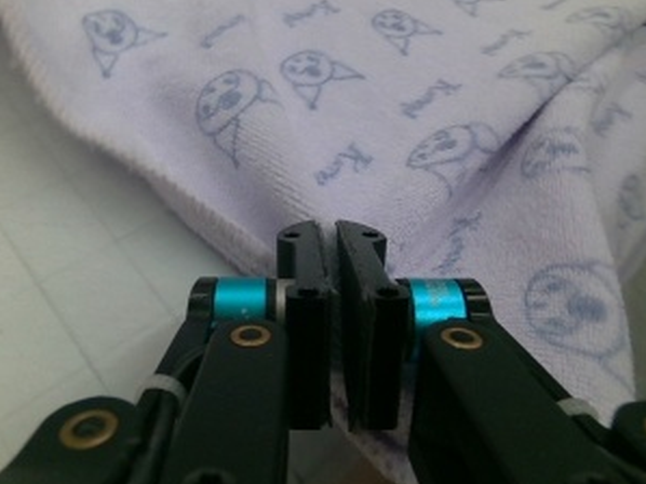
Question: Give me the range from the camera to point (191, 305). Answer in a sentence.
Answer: Looking through the camera, point (191, 305) is about 8.2 cm away.

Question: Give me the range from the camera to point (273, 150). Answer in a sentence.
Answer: Looking through the camera, point (273, 150) is about 11.0 cm away.

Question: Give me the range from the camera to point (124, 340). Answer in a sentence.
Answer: Looking through the camera, point (124, 340) is about 10.1 cm away.

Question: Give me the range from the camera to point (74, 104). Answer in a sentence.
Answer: Looking through the camera, point (74, 104) is about 10.9 cm away.

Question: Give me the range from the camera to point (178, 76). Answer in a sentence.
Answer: Looking through the camera, point (178, 76) is about 12.4 cm away.

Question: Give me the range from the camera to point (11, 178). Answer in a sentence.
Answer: Looking through the camera, point (11, 178) is about 11.6 cm away.

